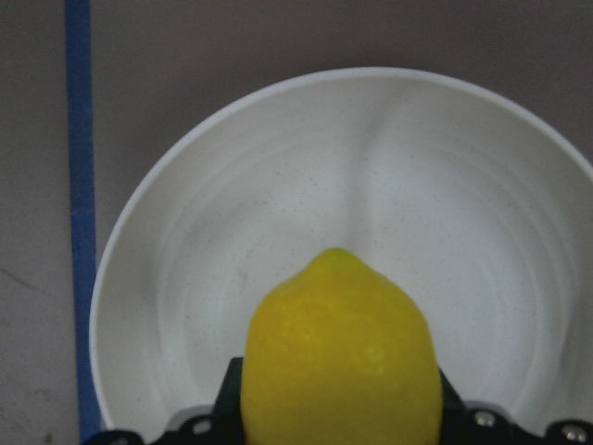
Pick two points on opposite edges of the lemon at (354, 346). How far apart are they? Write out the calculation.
Actual size ≈ 5.0 cm
Opposite edges: (246, 346), (432, 346)
Size in pixels = 432 − 246 = 186 px
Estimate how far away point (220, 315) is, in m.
0.175
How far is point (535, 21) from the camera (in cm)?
15.8
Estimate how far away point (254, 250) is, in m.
0.171
